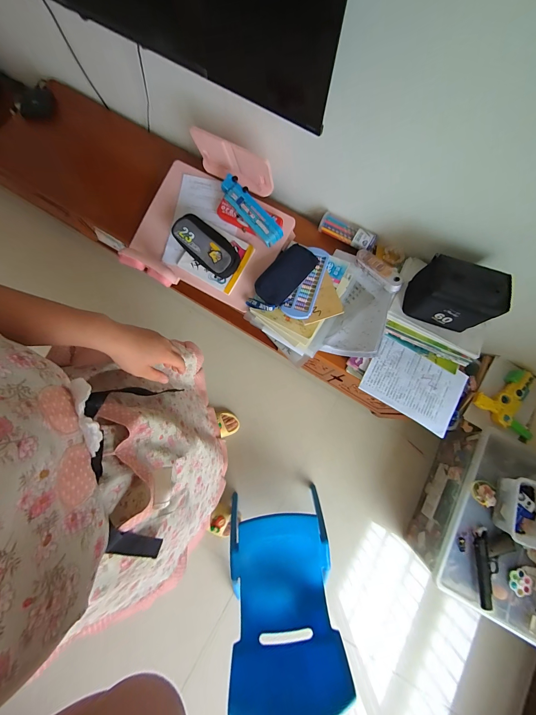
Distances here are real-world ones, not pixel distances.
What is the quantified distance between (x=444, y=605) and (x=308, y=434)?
4.629ft

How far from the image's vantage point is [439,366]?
2.747 feet

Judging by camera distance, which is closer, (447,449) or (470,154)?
(470,154)

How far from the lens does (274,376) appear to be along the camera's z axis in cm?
140.4

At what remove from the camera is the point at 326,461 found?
1.49 meters

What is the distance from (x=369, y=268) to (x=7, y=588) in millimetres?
921

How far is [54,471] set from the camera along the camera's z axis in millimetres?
220

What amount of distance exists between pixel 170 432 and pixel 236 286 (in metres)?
0.54

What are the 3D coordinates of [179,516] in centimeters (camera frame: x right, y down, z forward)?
(-15.5, 27.9, 52.0)

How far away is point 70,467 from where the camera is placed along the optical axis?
0.24 m

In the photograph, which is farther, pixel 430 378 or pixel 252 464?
pixel 252 464

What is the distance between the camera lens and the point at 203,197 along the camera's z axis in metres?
0.90

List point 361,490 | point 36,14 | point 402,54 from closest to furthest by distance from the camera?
point 402,54 → point 36,14 → point 361,490

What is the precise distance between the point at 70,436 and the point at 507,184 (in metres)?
1.16

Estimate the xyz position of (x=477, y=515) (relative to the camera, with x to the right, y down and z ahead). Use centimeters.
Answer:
(72.2, 54.3, 97.3)

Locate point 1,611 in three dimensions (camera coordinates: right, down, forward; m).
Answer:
(-0.158, 0.150, 0.182)

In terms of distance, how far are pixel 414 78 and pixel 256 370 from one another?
1154mm

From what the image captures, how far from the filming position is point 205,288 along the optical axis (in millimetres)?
900

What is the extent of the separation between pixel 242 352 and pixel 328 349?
609 millimetres

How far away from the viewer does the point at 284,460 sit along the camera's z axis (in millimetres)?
1295

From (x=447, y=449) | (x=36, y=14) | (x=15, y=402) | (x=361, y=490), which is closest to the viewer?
(x=15, y=402)

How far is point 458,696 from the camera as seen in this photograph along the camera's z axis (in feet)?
4.59

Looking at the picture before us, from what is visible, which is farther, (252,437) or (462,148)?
(252,437)
